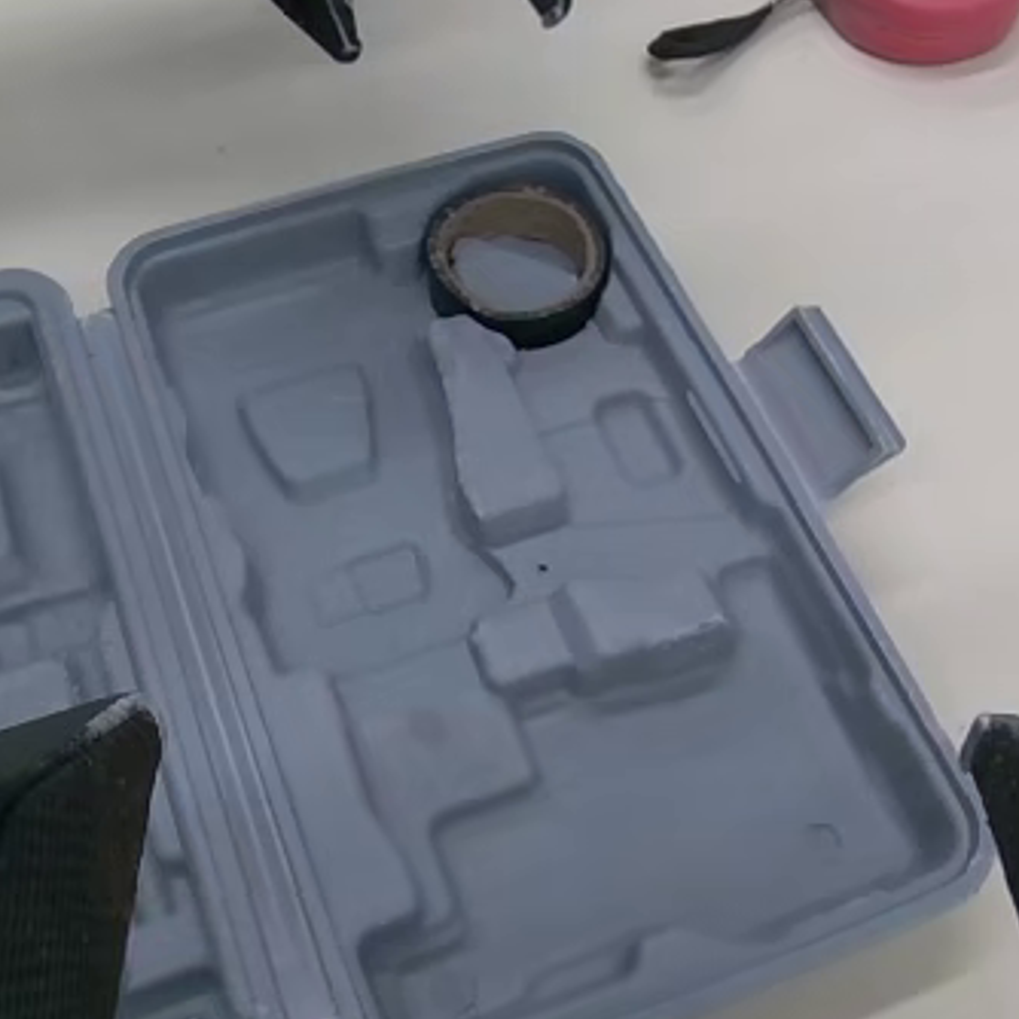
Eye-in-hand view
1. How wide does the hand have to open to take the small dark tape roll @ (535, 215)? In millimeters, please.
~44 mm.
